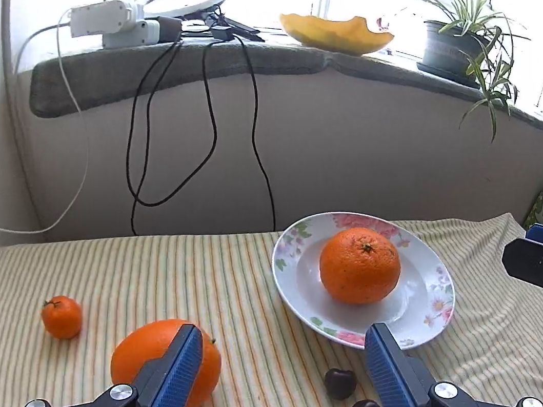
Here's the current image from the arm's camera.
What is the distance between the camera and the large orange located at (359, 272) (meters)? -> Estimated at 0.251 meters.
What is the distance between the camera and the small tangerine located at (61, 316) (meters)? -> Estimated at 0.206 meters.
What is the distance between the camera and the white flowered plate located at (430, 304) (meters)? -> Estimated at 0.274 meters.
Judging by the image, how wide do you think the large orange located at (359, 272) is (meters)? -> That'd be about 0.072 meters.
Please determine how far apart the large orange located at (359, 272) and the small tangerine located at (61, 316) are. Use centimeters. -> approx 25.0 centimeters
